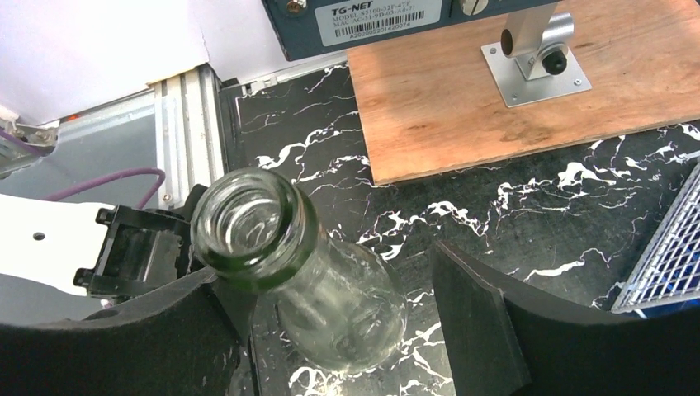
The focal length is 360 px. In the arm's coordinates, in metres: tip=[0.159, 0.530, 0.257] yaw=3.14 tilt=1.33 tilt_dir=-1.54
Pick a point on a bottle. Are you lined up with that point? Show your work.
Bottle: pixel (268, 247)
Spot straight below the gripper: (379, 323)
Gap right in the image ~ -0.009 m
Gap up in the image ~ -0.022 m, after correcting for the viewing angle (in raw pixels, the point is above the landing spot)
Image right, in the arm's axes = (cos(yaw), sin(yaw)) = (cos(3.14), sin(3.14)) = (-1.000, 0.002)
Image up, in the arm's axes = (-sin(yaw), cos(yaw)) = (-0.002, -1.000)
Move = gap right * image right + gap up * image up = -0.009 * (-1.000, 0.002) + (-0.022) * (-0.002, -1.000) = (0.009, 0.022) m
Goal = tip + move = (0.159, 0.530) + (0.009, 0.022) = (0.168, 0.552) m
Length of the move = sqrt(0.009**2 + 0.022**2) = 0.024 m
Lined up (within 0.02 m)? 0.024 >= 0.02, so no
